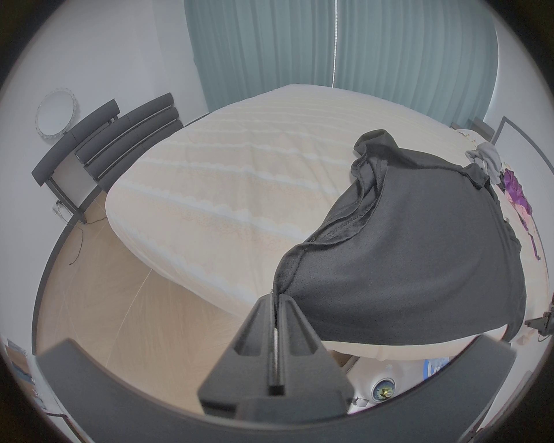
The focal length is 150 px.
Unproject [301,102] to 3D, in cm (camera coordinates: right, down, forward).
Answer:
(9.7, -45.9, 47.8)

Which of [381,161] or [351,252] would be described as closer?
[351,252]

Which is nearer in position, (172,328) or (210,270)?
(210,270)

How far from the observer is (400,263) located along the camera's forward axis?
0.369 ft

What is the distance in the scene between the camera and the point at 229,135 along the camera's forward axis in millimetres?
307

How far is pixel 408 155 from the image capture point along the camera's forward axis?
187 millimetres

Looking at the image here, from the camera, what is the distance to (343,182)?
0.20 metres

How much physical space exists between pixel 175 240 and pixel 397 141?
50.0 cm

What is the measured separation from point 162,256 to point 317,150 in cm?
29.2

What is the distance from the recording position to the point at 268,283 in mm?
128

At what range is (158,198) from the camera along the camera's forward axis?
0.650 ft

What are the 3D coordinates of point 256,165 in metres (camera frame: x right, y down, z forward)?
(-0.031, -0.087, 0.224)

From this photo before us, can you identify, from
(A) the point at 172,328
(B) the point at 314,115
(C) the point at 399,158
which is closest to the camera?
(C) the point at 399,158

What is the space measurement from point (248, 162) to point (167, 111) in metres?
1.92

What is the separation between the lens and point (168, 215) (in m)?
0.18

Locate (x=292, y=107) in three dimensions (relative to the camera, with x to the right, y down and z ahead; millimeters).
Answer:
(54, -386, 428)

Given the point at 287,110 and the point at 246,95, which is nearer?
the point at 287,110

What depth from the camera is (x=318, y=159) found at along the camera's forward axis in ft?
0.76

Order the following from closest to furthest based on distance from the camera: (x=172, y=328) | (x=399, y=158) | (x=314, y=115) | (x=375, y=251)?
(x=375, y=251), (x=399, y=158), (x=314, y=115), (x=172, y=328)

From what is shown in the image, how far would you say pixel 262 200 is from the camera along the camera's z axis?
7.13 inches

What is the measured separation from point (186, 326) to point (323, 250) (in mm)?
641

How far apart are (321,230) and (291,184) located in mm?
87

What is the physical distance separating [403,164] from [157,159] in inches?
19.46
